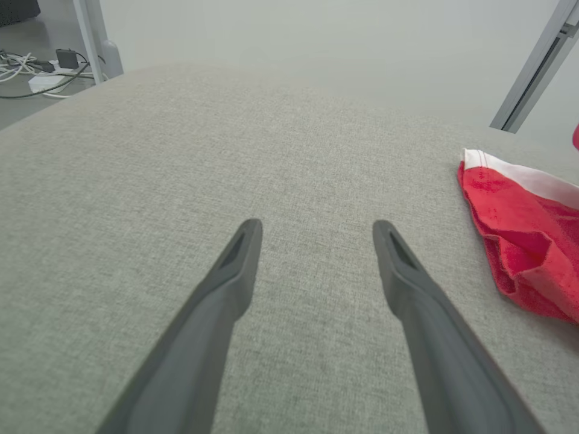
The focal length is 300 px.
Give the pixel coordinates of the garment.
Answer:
[576, 265]

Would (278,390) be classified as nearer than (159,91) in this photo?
Yes

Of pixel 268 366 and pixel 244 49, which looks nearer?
pixel 268 366

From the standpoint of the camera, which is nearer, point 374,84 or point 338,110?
point 338,110

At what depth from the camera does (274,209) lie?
0.656 feet

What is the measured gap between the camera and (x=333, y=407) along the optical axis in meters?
0.124

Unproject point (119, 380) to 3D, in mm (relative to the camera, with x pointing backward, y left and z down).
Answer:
(-130, 70, 68)

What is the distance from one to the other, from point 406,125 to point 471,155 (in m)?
0.111

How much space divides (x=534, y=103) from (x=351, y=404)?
2.426 feet

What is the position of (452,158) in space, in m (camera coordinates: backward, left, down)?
(-0.268, -0.157, -0.057)

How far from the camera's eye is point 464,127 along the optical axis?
34.2cm

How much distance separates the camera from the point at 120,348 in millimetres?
138

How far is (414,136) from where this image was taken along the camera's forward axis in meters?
0.298

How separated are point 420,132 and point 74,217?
0.312m

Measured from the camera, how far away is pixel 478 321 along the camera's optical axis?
150 mm

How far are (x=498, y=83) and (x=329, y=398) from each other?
2.324ft

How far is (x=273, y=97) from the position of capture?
34.3cm

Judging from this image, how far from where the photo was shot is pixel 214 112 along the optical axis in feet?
0.976
